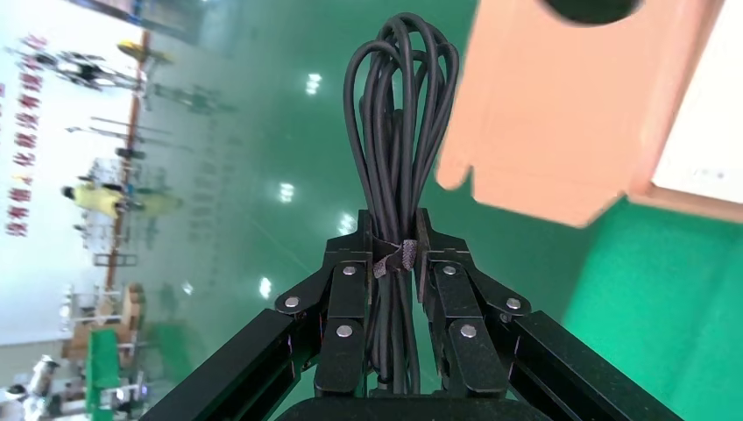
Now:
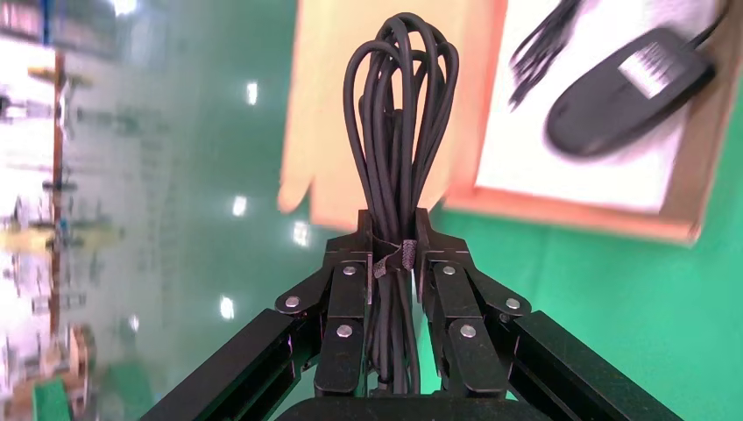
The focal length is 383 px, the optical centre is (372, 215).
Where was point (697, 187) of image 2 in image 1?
out of view
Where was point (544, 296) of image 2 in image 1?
[718, 289]
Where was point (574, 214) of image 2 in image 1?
out of view
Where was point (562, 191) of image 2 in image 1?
out of view
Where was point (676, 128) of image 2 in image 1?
out of view
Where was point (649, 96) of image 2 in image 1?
out of view
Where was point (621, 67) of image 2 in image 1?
out of view
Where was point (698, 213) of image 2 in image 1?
out of view
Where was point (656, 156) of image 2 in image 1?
out of view
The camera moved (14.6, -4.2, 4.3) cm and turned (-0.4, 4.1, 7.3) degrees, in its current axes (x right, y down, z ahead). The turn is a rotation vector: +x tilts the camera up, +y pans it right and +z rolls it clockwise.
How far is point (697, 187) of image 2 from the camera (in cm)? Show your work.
Same point in image 1: out of view, so can't triangulate
Depth: about 24.3 cm
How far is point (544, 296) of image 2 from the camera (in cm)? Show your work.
Same point in image 1: (718, 289)
Lens distortion: small
With the camera's turn undone = (718, 289) rotated by (0.4, -4.1, -7.3) degrees = (677, 242)
Disparity in x = 677 - 544 = 133 px
Pixels from centre = 677 - 372 = 305 px
Depth = (focal length * move right - pixels from centre * move ahead) / disparity = (383 * 14.6 - 305 * 4.3) / 133 = (5591.8 - 1311.5) / 133 = 4280.3 / 133 = 32.2 cm
